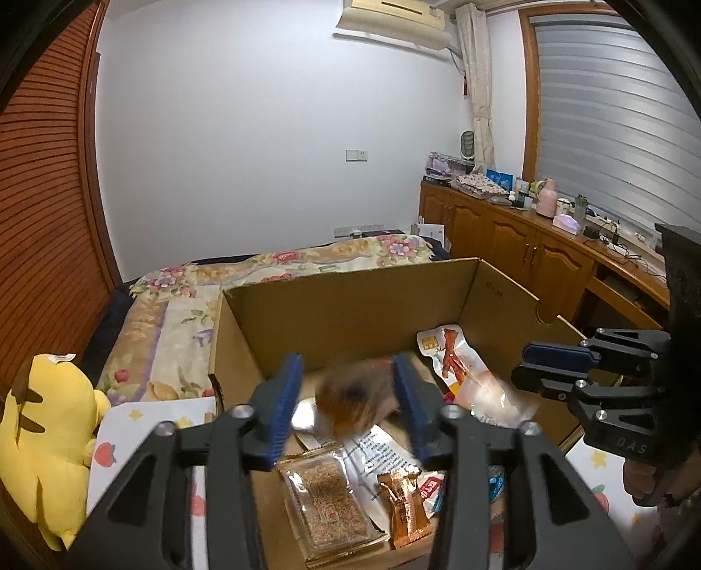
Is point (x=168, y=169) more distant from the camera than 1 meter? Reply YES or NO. YES
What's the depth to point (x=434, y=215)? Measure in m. 1.97 meters
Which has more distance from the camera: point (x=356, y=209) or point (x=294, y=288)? point (x=356, y=209)
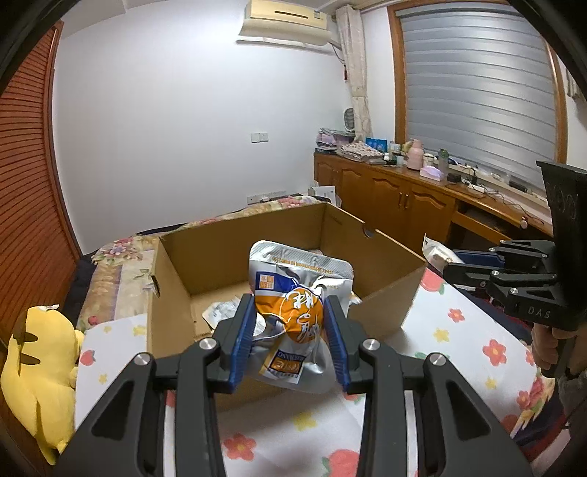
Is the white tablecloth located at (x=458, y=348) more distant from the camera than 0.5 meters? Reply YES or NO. NO
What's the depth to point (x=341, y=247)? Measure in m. 0.36 meters
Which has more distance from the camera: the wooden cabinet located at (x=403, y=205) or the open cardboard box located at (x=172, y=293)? the wooden cabinet
